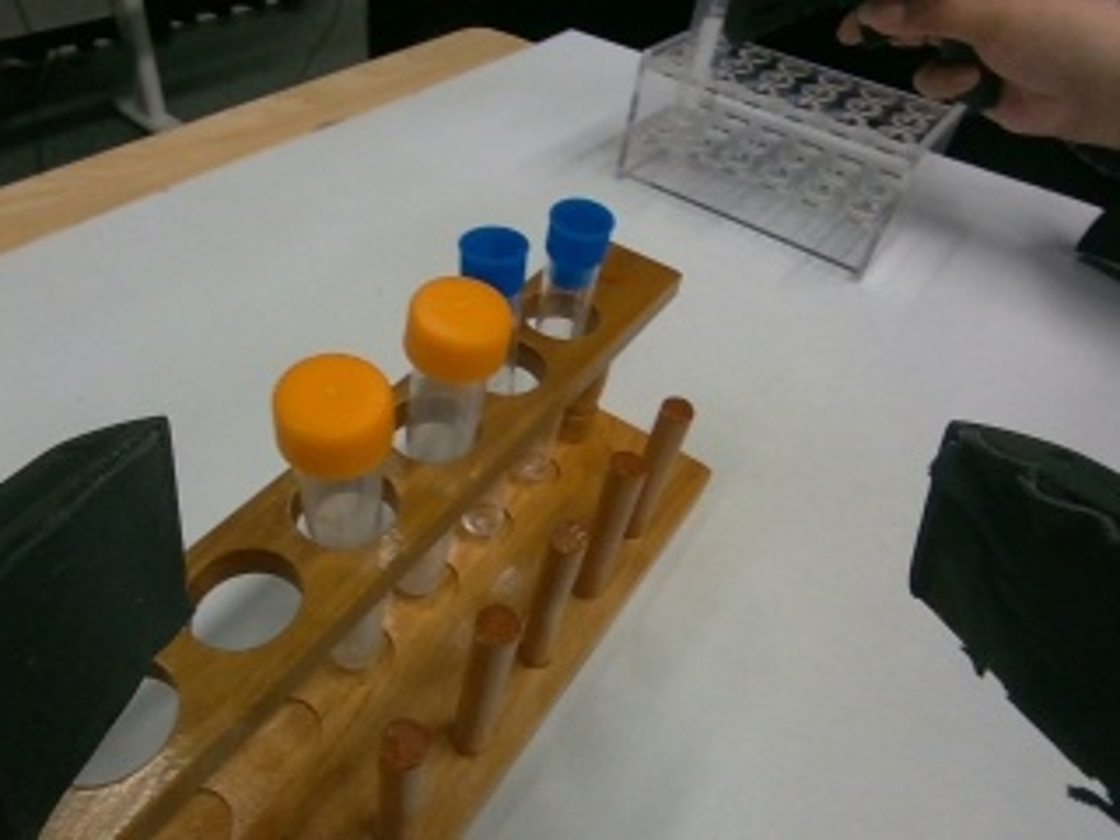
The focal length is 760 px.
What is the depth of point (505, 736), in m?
0.203
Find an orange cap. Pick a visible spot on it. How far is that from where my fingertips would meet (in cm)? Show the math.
Where the fingertips would meet: pixel (540, 471), depth ≈ 11.4 cm
Orange cap: pixel (334, 393), depth ≈ 13.0 cm
Ahead = object depth - fingertip depth = 13.0 - 11.4 = 1.6 cm
Right of the fingertips ≈ -3.4 cm
Down from the fingertips ≈ -1.2 cm
Total distance = √(ahead² + right² + down²) = √(1.6² + (-3.4)² + (-1.2)²) = 3.9 cm
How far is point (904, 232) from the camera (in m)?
0.444
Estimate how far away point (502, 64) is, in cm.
57.8
